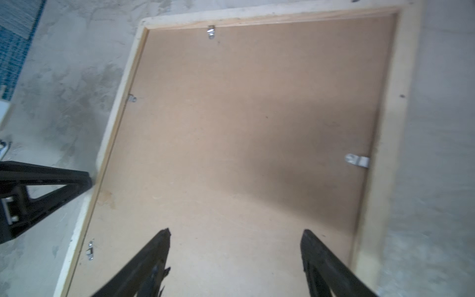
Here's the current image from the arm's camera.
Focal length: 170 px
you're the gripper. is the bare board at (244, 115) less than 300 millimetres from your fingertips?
yes
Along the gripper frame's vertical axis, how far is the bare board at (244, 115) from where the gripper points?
up by 30 millimetres
